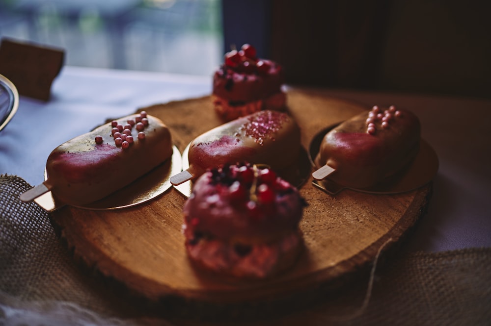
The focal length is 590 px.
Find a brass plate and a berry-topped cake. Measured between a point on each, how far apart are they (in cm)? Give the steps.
Brass plate: at (128, 191), depth ≈ 35.0 cm
Berry-topped cake: at (243, 222), depth ≈ 28.3 cm
Gap across the image ≈ 6.9 cm
Depth gap = 35.0 − 28.3 = 6.7 cm
Distance = √(gap across the image² + depth gap²) = √(6.9² + 6.7²) = 9.6 cm
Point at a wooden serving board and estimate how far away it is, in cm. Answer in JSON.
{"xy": [162, 238], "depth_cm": 31.9}
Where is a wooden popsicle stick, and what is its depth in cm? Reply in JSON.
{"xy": [35, 192], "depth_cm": 32.4}
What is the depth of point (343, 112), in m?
0.447
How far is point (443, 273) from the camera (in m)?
0.315
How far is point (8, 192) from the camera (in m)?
0.339
